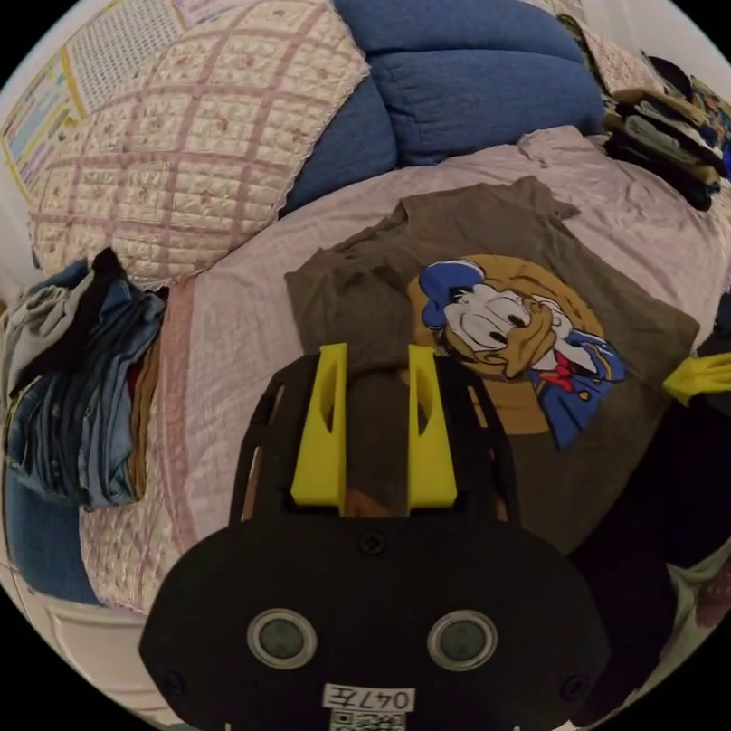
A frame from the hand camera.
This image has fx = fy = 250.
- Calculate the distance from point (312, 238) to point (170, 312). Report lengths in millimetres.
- 602 millimetres.
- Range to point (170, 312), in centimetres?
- 78 centimetres.
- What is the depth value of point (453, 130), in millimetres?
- 750 millimetres.
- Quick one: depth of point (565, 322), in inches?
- 15 inches.
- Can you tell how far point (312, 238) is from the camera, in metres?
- 0.76 metres.
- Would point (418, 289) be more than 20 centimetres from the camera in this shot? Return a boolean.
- True
